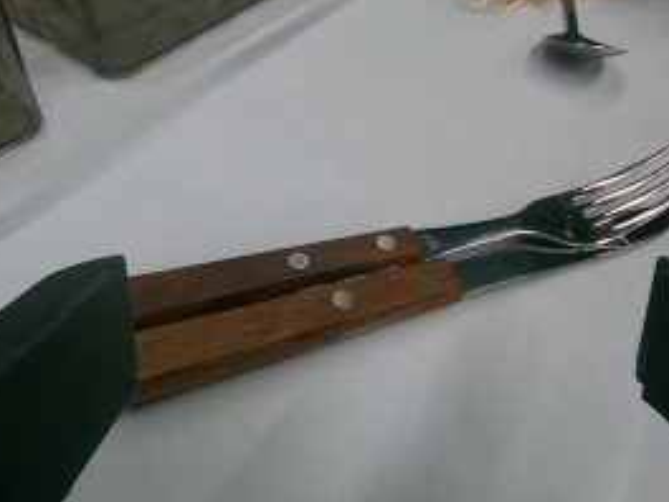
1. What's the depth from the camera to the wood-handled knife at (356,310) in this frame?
146 millimeters.
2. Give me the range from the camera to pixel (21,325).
Approximately 67 millimeters.
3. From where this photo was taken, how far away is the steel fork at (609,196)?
I'd estimate 197 millimeters.
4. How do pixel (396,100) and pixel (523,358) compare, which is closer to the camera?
Pixel (523,358) sits closer.
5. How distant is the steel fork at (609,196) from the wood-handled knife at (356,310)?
Estimated: 112 millimeters.
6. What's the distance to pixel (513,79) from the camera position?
The camera is 244 millimeters from pixel (513,79).
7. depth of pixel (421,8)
Roughly 276 millimeters.
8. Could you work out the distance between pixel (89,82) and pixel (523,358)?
Estimated: 185 millimeters.
